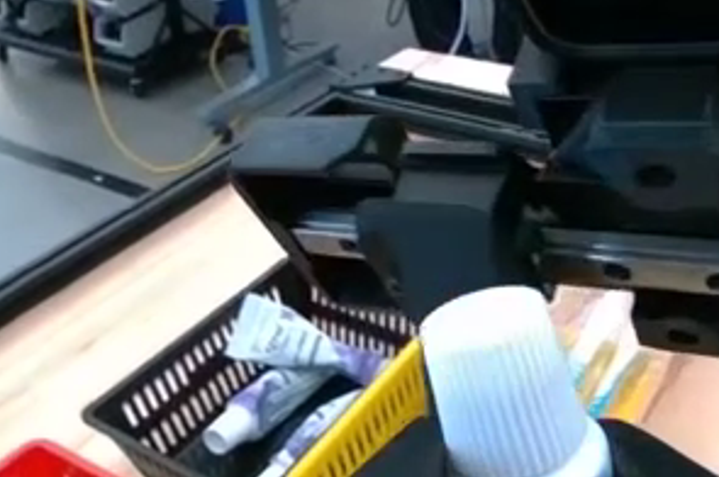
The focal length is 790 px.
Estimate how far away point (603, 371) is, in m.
0.381
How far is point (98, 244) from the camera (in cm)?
56.2
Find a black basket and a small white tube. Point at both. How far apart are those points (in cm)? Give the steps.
Black basket: at (159, 410), depth ≈ 40.1 cm
Small white tube: at (266, 400), depth ≈ 41.7 cm
Difference across the image ≈ 5.1 cm
Depth difference = 41.7 − 40.1 = 1.6 cm
Straight-line distance = √(difference across the image² + depth difference²) = √(5.1² + 1.6²) = 5.3 cm
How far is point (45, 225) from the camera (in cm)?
220.8
